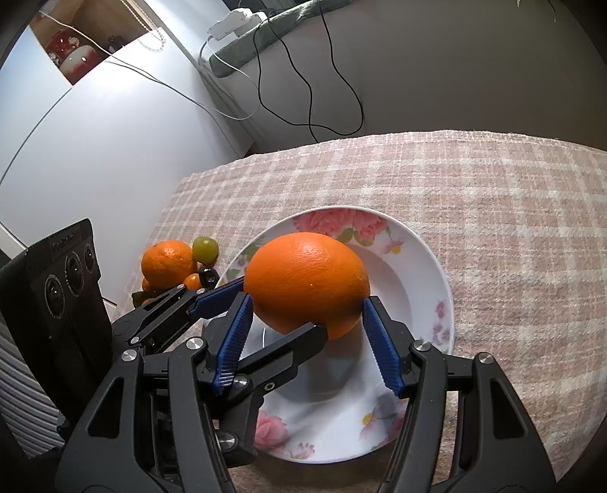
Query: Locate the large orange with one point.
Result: (304, 281)
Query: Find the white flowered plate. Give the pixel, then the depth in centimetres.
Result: (436, 273), 12 centimeters
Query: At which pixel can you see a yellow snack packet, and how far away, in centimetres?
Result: yellow snack packet not found
